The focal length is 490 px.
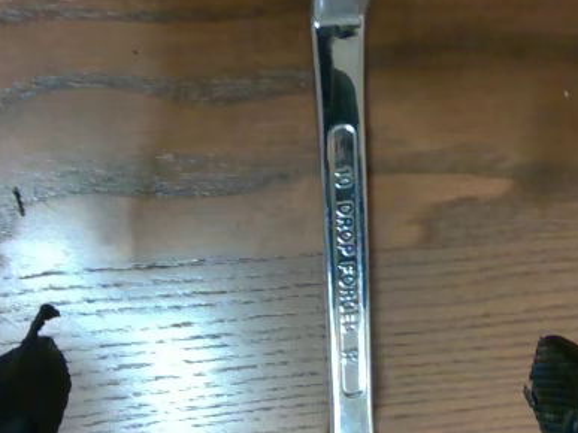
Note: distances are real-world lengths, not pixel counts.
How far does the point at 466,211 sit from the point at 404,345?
0.041m

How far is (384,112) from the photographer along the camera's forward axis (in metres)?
0.108

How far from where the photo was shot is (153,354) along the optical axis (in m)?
0.129

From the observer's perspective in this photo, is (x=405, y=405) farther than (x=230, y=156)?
Yes

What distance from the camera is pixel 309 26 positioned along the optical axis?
99 mm

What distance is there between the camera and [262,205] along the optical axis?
0.114m

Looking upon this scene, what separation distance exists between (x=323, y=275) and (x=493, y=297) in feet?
0.153

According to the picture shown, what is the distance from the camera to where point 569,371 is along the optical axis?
3.23 inches

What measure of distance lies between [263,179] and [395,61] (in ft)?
0.128

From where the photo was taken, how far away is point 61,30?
0.097m

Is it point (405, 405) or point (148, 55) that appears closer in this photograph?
point (148, 55)

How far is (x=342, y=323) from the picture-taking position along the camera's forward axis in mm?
118

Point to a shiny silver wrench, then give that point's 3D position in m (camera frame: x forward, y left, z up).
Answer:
(341, 232), at (0.112, -0.012, -0.004)

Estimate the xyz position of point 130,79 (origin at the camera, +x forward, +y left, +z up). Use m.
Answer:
(0.102, 0.033, 0.029)

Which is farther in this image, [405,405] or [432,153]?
[405,405]

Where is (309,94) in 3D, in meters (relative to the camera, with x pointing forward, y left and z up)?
(0.105, -0.005, 0.027)

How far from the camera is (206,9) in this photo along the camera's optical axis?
9.7 cm
